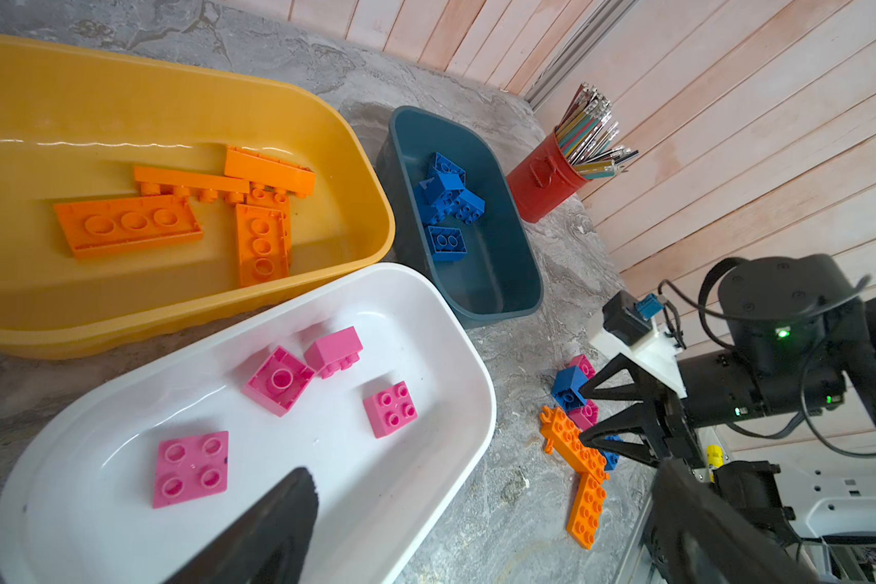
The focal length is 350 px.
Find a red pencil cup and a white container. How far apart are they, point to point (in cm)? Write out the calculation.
Red pencil cup: pixel (543, 180), depth ≈ 52.4 cm
White container: pixel (84, 531), depth ≈ 17.4 cm
Difference across the image ≈ 39.4 cm
Depth difference = 52.4 − 17.4 = 35.0 cm
Distance = √(difference across the image² + depth difference²) = √(39.4² + 35.0²) = 52.7 cm
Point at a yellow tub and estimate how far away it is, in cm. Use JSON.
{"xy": [97, 113], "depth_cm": 22.8}
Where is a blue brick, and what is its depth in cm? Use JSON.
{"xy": [570, 379], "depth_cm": 43.9}
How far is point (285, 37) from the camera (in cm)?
39.7
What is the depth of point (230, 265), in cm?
26.1
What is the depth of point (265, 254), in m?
0.259
